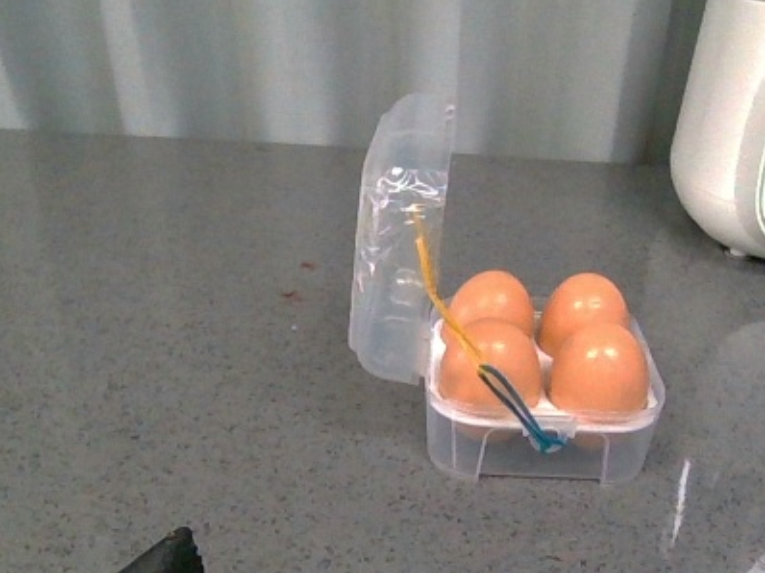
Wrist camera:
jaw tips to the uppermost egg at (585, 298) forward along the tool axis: 24.8 cm
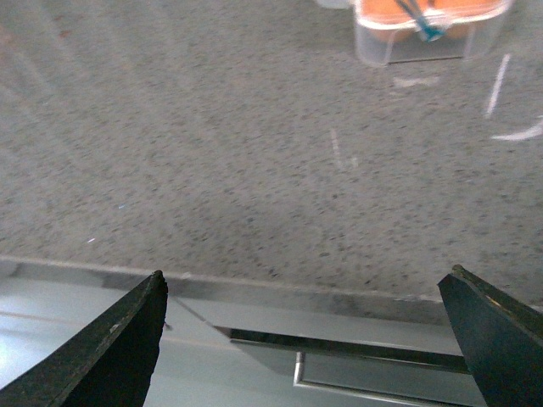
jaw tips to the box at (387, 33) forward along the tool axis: 17.9 cm
